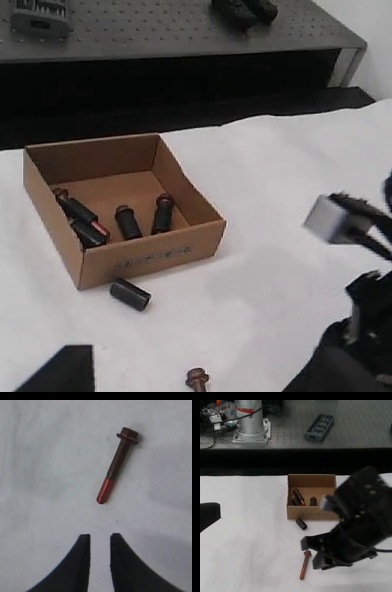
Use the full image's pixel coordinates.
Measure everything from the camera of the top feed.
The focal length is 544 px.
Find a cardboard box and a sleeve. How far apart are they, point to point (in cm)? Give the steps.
Cardboard box: at (146, 260), depth: about 50.2 cm
Sleeve: at (129, 295), depth: about 48.1 cm
Gap across the image: about 3.3 cm
Depth gap = 50.2 - 48.1 = 2.1 cm
Straight-line distance = sqrt(gap across the image^2 + depth gap^2) = sqrt(3.3^2 + 2.1^2) = 3.9 cm
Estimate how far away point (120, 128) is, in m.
0.677
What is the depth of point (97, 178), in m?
0.592
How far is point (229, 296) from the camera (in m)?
0.529
